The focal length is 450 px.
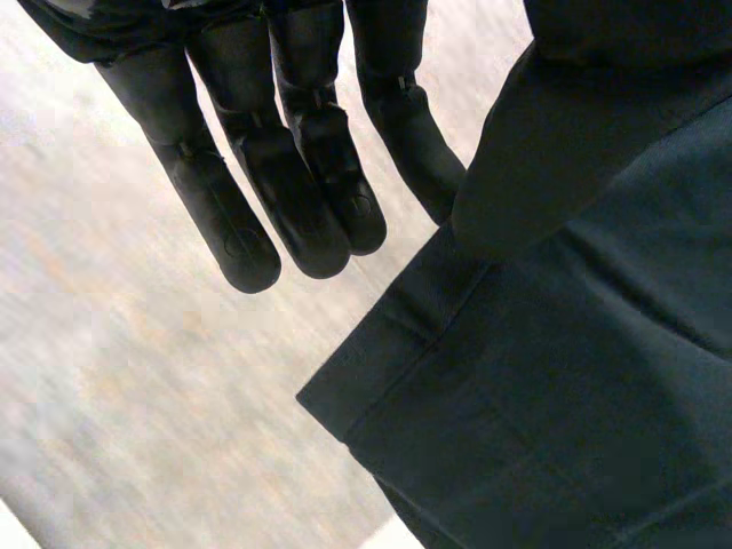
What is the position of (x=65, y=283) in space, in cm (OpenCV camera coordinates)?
(-41.1, 0.6, 60.8)

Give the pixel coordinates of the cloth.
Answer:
[572, 378]

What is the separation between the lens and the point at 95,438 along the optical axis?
1.973ft

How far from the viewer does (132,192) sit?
0.63 m

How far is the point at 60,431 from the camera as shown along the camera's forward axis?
0.59m

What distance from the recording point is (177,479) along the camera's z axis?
618 millimetres

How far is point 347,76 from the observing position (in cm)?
70.9

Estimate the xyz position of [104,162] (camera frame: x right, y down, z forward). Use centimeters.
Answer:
(-37.0, -16.3, 62.8)

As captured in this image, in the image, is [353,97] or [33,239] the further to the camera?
[353,97]

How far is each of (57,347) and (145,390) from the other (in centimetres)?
12.9

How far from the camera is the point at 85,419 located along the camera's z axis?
1.970 feet

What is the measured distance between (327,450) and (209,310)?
0.27m

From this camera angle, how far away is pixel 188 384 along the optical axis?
0.63 meters

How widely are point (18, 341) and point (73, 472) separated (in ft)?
0.62

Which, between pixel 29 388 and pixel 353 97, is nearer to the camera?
pixel 29 388

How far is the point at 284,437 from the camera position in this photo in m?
0.65

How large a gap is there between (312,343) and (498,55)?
57.8 centimetres
